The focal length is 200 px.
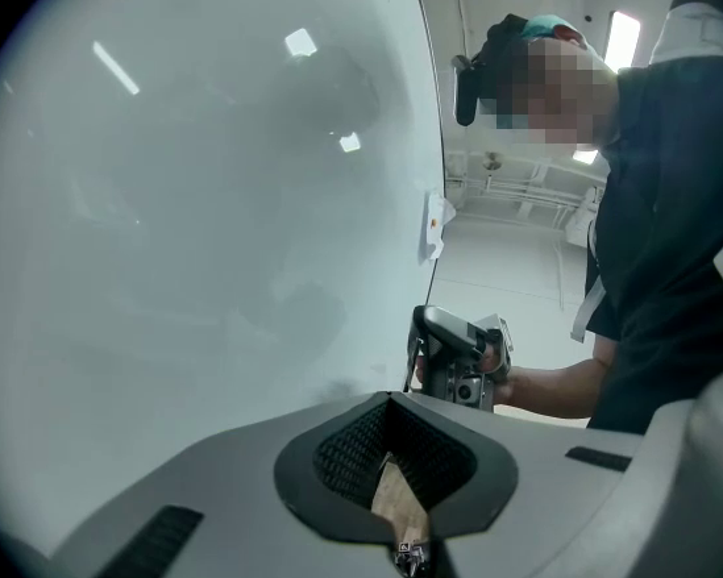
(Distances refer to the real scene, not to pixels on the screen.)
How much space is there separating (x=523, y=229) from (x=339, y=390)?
3.120 metres

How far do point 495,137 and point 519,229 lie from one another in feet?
4.517

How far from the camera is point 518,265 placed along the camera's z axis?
203.3cm

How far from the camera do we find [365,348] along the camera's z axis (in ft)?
0.917

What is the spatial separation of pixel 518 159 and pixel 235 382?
2584mm

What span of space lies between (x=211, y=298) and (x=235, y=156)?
0.071 metres

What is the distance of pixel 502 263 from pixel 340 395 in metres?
2.641

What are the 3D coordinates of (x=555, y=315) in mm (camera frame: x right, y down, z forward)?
(2184, 300, 1635)

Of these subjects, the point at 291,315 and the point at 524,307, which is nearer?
the point at 291,315

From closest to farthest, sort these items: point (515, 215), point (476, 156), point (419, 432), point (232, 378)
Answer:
point (419, 432), point (232, 378), point (476, 156), point (515, 215)

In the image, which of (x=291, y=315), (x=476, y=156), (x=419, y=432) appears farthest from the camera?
(x=476, y=156)

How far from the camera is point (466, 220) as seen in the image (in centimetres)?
253.4

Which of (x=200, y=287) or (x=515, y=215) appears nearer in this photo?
(x=200, y=287)

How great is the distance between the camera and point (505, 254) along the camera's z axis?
7.052 feet

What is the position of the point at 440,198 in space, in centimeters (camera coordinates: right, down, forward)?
(24.3, -28.9, 56.1)

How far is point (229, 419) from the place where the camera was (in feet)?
0.320

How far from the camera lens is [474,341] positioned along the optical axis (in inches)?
8.10

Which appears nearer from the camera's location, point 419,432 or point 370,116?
point 419,432

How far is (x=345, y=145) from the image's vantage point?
0.504 feet

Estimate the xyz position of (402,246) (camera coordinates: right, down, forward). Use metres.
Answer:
(0.073, -0.077, 0.350)

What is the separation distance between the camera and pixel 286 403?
0.471 ft

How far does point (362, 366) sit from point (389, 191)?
0.253 meters

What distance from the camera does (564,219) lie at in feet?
5.775
